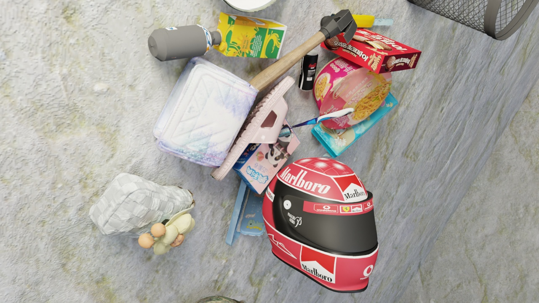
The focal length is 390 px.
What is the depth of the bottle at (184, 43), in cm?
57.2
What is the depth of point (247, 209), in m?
0.889
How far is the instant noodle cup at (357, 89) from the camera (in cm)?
85.3
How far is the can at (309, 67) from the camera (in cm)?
79.7
